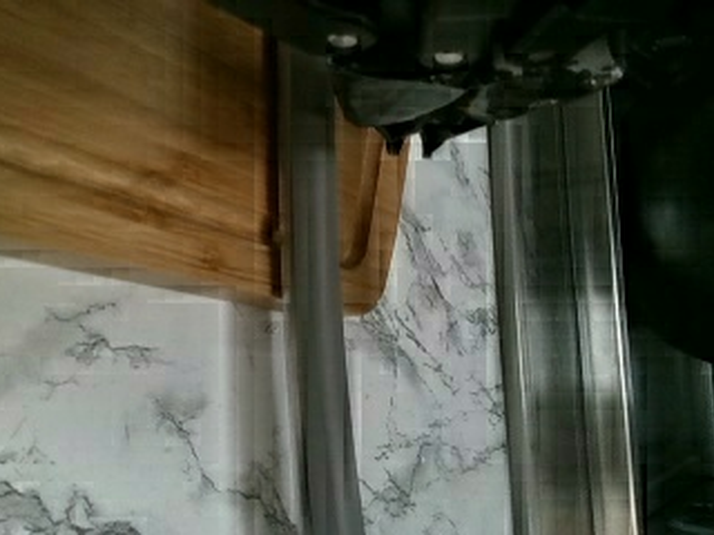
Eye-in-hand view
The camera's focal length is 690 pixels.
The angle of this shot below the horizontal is 37 deg.
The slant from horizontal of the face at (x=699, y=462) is 11 deg.
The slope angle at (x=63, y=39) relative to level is 2 deg.
